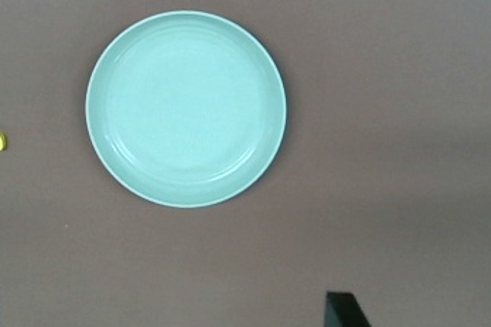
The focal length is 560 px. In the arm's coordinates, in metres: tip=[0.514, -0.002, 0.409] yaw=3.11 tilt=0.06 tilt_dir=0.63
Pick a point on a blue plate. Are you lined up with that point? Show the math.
Blue plate: pixel (185, 103)
Going straight down, the gripper lands at: (207, 99)
Gap right in the image ≈ -0.023 m
Gap up in the image ≈ -0.005 m
Image right, in the arm's axes = (cos(yaw), sin(yaw)) = (cos(3.11), sin(3.11)) = (-1.000, 0.032)
Image up, in the arm's axes = (-sin(yaw), cos(yaw)) = (-0.032, -1.000)
Move = gap right * image right + gap up * image up = -0.023 * (-1.000, 0.032) + (-0.005) * (-0.032, -1.000) = (0.023, 0.004) m
Goal = tip + move = (0.514, -0.002) + (0.023, 0.004) = (0.537, 0.002) m
Length of the move = sqrt(0.023^2 + 0.004^2) = 0.023 m
Lined up (within 0.02 m)? 0.023 >= 0.02, so no
